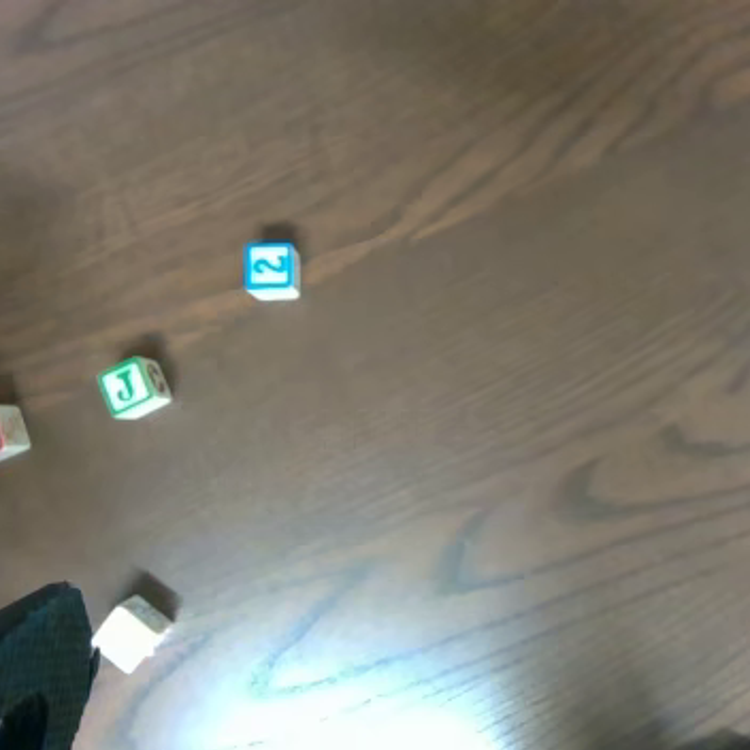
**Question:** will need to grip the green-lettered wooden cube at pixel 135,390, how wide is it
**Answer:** 1.5 in.

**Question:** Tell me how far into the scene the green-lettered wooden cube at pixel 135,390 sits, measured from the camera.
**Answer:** 16.9 in.

